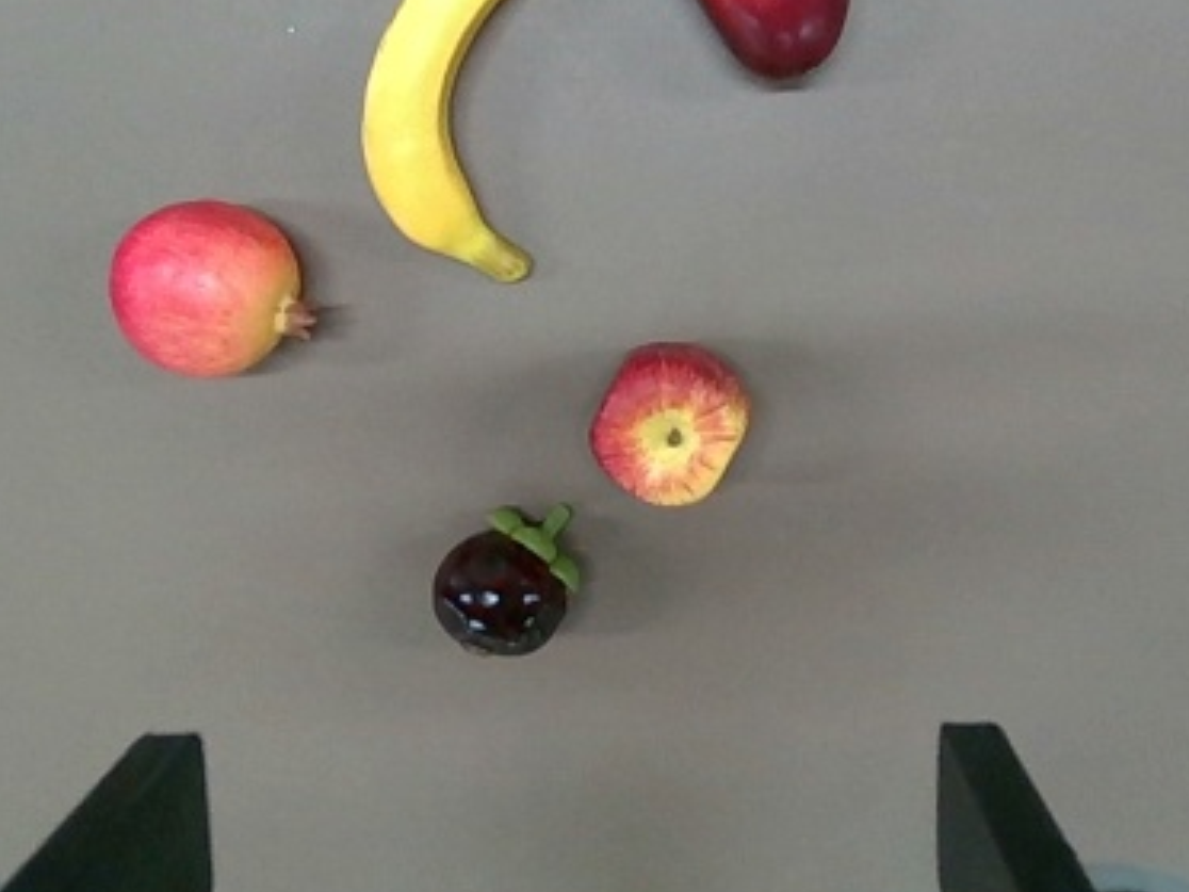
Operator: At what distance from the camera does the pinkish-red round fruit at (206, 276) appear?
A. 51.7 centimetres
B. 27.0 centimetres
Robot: A
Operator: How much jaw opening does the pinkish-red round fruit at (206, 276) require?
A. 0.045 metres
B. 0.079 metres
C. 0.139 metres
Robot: B
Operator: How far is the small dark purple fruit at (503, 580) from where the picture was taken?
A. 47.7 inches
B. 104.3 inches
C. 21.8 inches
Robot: C
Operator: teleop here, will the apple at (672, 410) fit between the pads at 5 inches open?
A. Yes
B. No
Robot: A
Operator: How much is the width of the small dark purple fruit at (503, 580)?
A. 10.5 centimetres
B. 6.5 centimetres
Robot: B
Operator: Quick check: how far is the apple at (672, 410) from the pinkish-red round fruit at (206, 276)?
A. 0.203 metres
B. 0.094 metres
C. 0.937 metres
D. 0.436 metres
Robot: A
